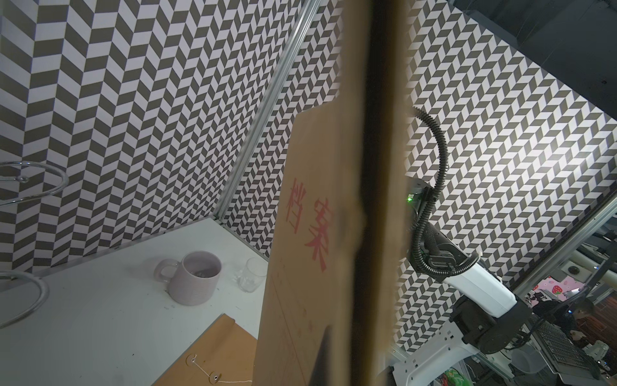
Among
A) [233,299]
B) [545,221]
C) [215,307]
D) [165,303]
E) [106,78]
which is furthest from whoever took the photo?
[545,221]

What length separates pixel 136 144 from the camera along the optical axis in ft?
1.481

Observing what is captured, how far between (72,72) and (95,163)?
15.4cm

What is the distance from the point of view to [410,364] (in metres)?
0.490

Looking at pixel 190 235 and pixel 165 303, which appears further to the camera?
pixel 190 235

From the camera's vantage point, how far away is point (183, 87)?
46.8 centimetres

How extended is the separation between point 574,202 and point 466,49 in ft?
1.690

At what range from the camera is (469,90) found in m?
0.618

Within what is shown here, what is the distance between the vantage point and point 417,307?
78.5 cm

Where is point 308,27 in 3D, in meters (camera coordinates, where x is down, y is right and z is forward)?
(-0.522, -0.059, 0.669)

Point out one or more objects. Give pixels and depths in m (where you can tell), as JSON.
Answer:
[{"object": "clear glass", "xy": [249, 275]}, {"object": "pale mug", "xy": [196, 277], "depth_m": 0.499}]

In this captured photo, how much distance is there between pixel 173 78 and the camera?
17.35 inches

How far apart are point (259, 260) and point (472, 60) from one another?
0.822 metres

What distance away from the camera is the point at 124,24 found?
33.6 centimetres

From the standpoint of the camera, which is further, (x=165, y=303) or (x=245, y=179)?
(x=245, y=179)

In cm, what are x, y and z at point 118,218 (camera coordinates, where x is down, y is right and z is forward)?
(2.5, -49.4, 50.9)

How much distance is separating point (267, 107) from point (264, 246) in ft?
1.605

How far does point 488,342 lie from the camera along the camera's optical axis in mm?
389
